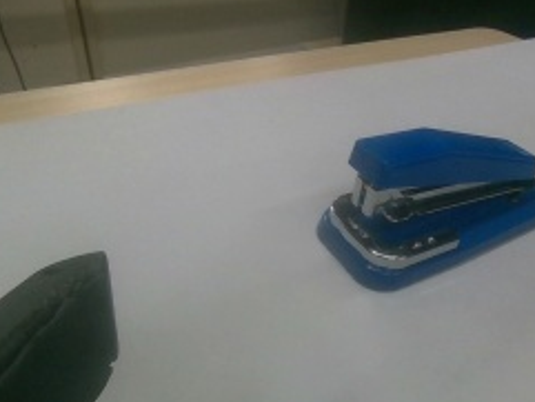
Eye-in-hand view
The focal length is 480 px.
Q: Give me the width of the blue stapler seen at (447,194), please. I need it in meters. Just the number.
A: 0.068
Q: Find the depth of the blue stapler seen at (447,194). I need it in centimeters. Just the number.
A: 23.6
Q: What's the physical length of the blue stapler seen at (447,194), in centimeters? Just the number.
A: 11.4
